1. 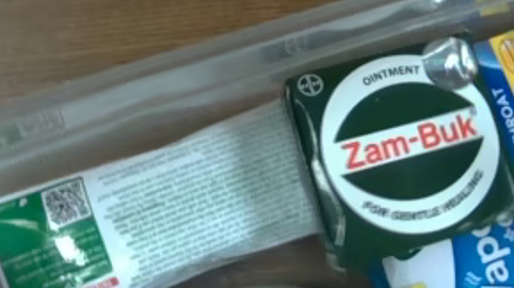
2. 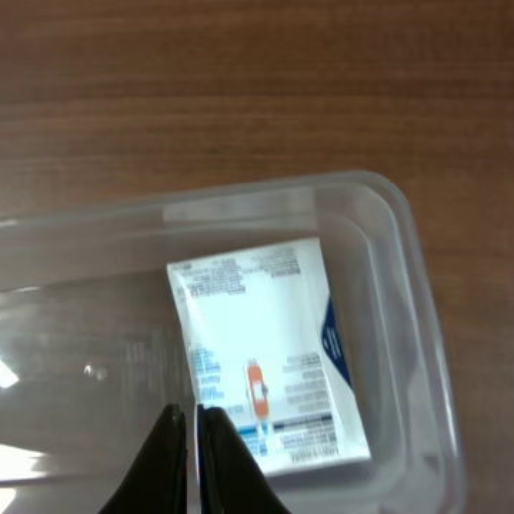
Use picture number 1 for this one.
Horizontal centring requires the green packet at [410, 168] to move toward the left.
